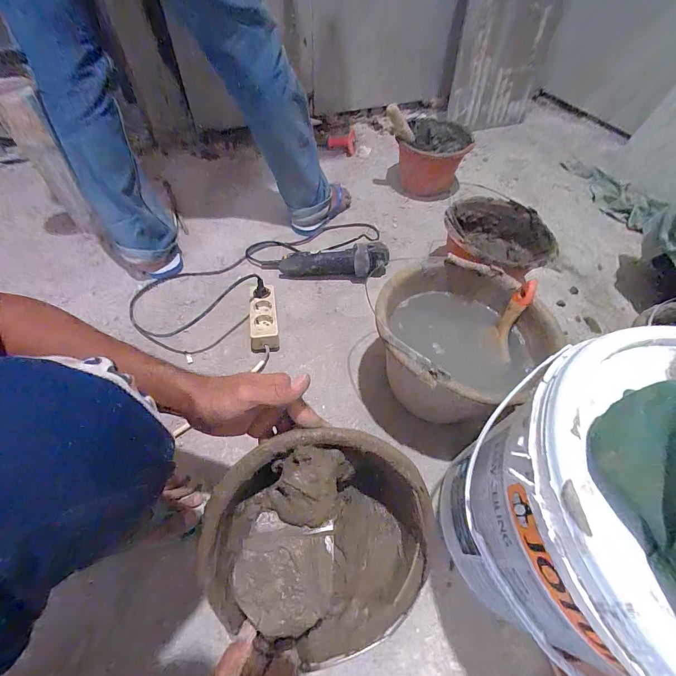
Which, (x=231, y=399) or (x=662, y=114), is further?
(x=662, y=114)

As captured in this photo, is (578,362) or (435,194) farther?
(435,194)

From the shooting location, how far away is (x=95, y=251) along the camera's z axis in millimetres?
833

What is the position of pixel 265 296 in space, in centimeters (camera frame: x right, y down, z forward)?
(-16.0, -9.2, 70.4)

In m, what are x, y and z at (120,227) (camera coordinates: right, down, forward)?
(-0.488, -0.247, 0.714)

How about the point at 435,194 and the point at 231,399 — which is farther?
the point at 435,194

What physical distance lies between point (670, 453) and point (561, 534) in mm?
92

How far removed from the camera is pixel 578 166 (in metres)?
1.23

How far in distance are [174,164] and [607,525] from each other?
4.998 ft

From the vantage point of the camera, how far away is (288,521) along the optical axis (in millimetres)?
317

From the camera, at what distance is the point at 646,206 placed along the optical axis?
108.5 centimetres

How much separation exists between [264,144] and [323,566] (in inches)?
43.30

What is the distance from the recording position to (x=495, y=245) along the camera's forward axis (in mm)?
819

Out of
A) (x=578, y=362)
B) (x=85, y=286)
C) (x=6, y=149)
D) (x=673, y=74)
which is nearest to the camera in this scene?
(x=578, y=362)

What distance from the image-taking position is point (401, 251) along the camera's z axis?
0.90 m

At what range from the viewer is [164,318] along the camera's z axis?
72.4cm

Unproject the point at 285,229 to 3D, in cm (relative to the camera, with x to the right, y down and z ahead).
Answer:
(-14.8, -30.8, 90.5)

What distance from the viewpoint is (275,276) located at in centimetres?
80.2

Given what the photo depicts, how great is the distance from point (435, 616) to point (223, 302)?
0.69 meters

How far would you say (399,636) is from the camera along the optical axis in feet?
1.42

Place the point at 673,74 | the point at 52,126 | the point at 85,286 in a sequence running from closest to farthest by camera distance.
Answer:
the point at 52,126
the point at 85,286
the point at 673,74

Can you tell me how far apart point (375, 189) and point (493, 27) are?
744 mm

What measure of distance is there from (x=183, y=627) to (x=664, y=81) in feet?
7.48
